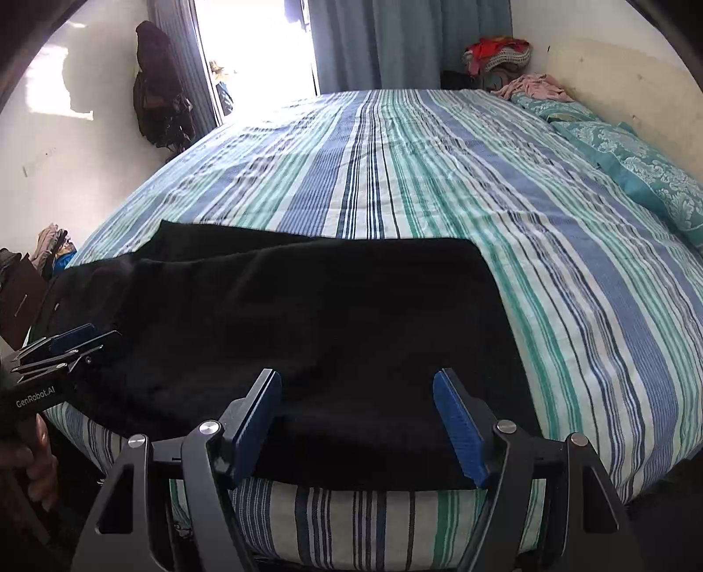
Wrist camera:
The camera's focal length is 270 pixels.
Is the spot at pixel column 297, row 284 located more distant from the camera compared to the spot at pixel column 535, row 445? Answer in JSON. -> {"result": true}
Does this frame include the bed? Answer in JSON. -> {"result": true}
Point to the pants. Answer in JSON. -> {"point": [328, 317]}
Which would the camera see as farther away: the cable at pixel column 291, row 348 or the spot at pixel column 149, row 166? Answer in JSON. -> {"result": null}
